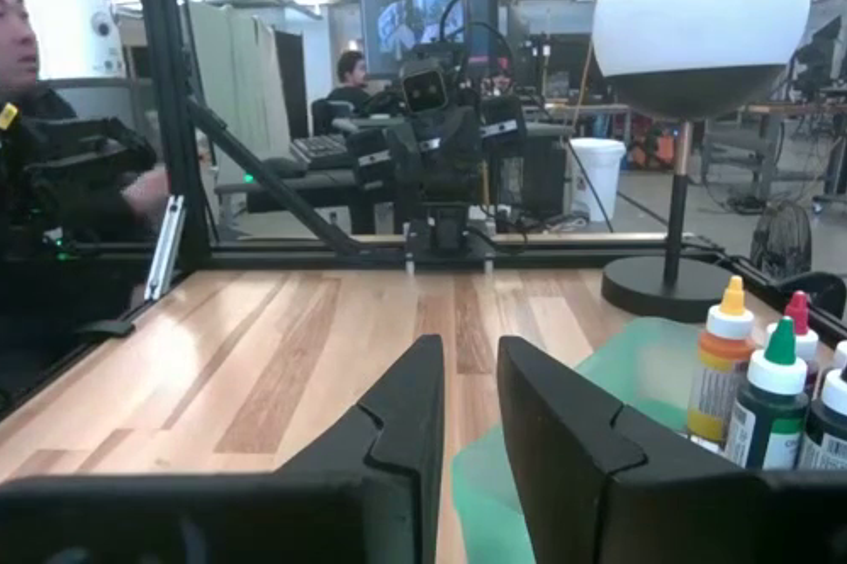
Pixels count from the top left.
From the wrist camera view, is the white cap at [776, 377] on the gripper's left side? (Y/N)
N
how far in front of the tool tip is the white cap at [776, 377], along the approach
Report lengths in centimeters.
about 16 cm
